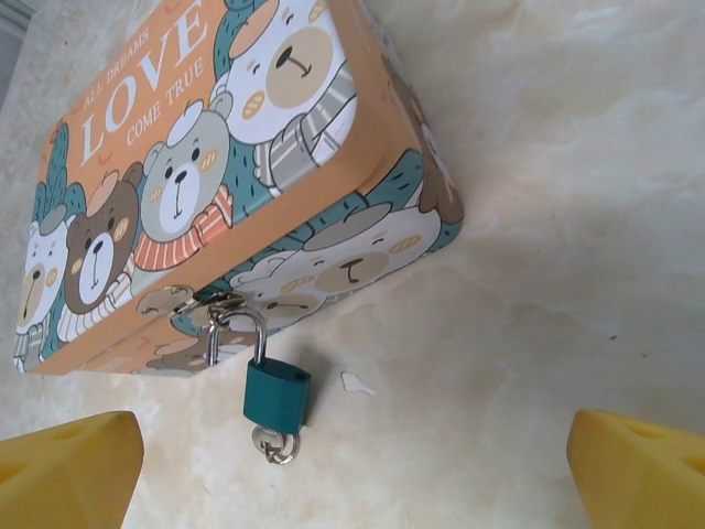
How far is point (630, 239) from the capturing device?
0.12 metres

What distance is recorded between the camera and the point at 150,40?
0.569 feet

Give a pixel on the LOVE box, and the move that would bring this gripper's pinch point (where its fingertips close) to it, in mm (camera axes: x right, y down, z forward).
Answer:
(221, 165), offset (-37, -64, 27)

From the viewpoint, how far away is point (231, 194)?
0.373 ft

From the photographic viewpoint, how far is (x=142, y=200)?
0.14m

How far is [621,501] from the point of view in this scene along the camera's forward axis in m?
0.08

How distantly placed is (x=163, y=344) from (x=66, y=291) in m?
0.04

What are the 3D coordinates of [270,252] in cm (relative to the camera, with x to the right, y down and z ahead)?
(-2.5, -0.5, 13.1)

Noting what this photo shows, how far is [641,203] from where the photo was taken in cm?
12.3

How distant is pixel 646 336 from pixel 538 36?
0.11 meters

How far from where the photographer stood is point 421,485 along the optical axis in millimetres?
139

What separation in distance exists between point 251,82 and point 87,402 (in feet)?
0.81

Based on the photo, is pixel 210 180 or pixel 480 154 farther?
pixel 480 154

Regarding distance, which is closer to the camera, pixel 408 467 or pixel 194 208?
pixel 194 208

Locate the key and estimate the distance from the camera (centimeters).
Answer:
(273, 446), 17.7 centimeters

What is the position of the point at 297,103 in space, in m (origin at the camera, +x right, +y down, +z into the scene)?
(-0.014, -0.042, 0.108)

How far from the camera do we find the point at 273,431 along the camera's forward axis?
6.79 inches

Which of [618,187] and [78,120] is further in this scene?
[78,120]

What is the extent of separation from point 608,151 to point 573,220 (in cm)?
2.4
